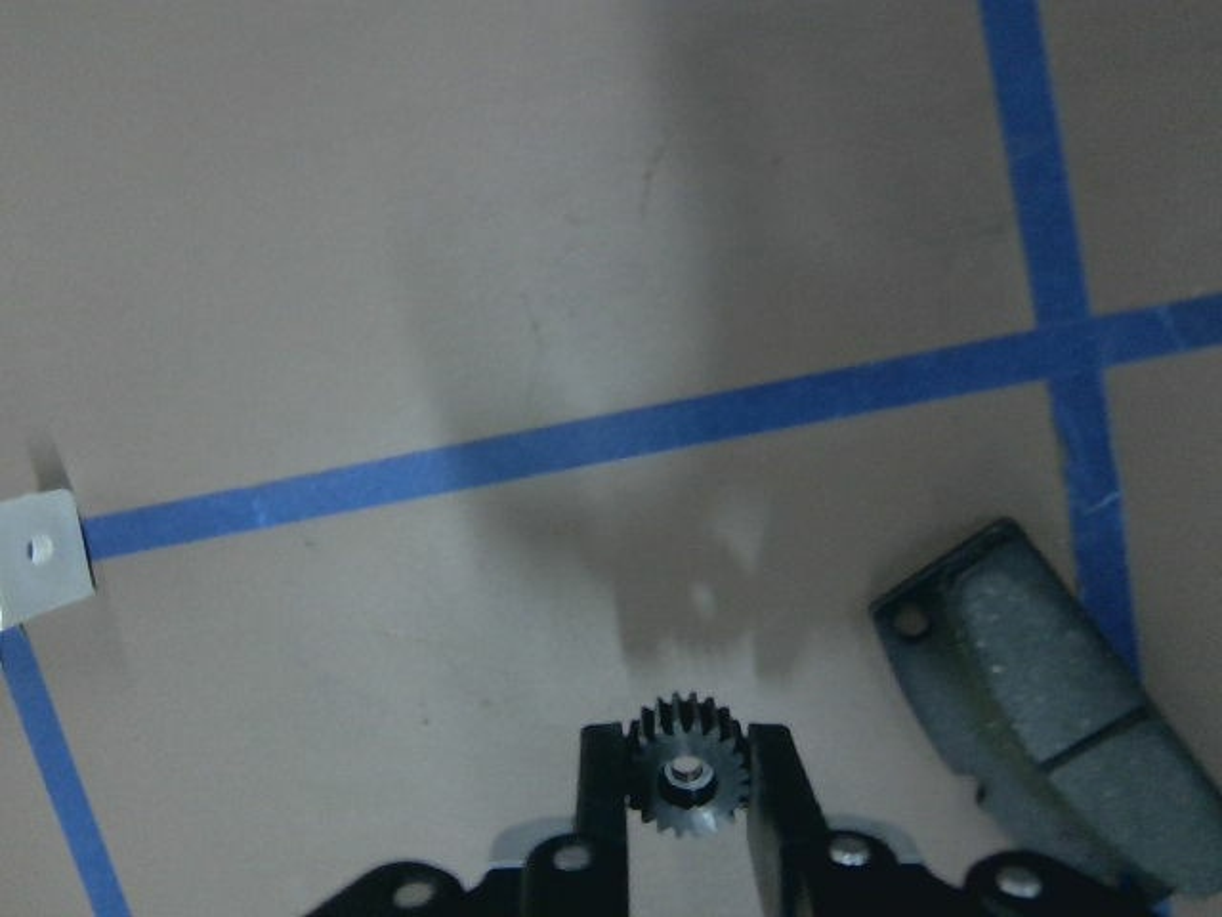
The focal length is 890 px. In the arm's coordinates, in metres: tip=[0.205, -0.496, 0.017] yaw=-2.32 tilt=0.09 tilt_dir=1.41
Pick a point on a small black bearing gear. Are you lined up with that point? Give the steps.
Small black bearing gear: pixel (688, 780)
Spot straight below the gripper: (684, 779)
Error right in the image ~ 0.001 m
Error up in the image ~ 0.008 m
Image right, in the arm's axes = (cos(yaw), sin(yaw)) = (cos(-2.32), sin(-2.32)) = (-0.681, -0.732)
Image up, in the arm's axes = (-sin(yaw), cos(yaw)) = (0.732, -0.681)
Move = error right * image right + error up * image up = 0.001 * (-0.681, -0.732) + 0.008 * (0.732, -0.681) = (0.005, -0.006) m
New position = tip + move = (0.205, -0.496) + (0.005, -0.006) = (0.210, -0.502) m
Distance to move = sqrt(0.005**2 + (-0.006)**2) = 0.008 m
Lined up (within 0.02 m)? 0.008 < 0.02, so yes
